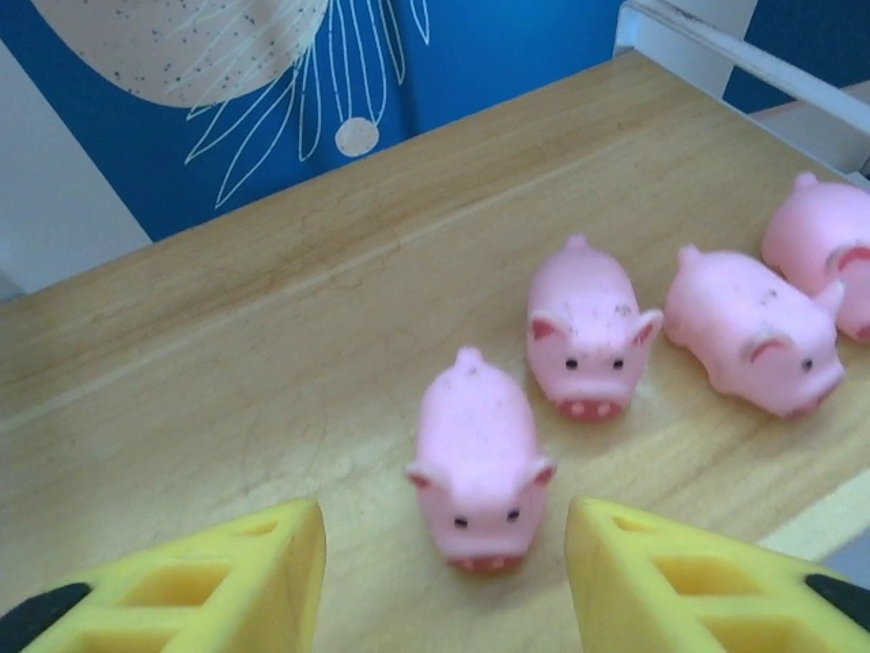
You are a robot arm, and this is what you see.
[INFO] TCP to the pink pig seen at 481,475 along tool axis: 19 mm
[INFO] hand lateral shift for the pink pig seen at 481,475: right 8 mm
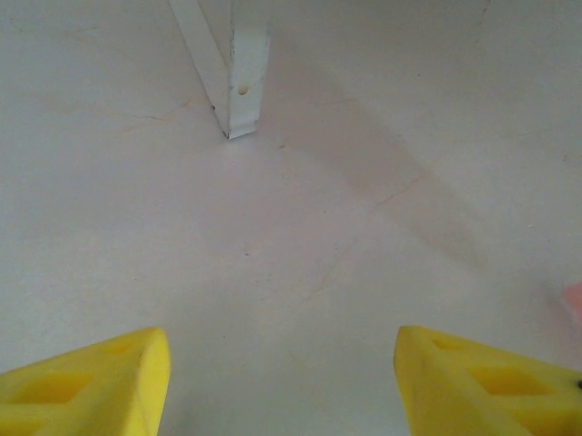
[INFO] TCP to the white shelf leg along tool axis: 48 mm
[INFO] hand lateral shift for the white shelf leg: left 15 mm
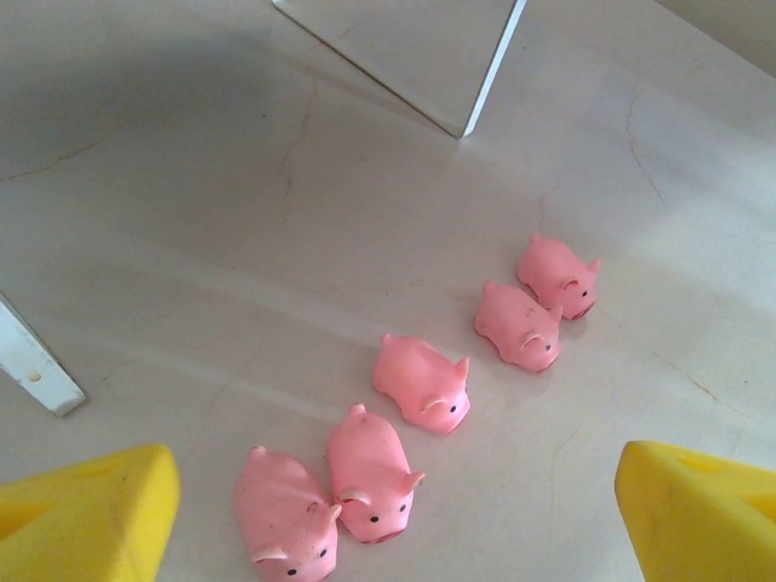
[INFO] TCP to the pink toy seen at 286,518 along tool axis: 41 mm
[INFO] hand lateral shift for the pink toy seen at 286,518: left 36 mm
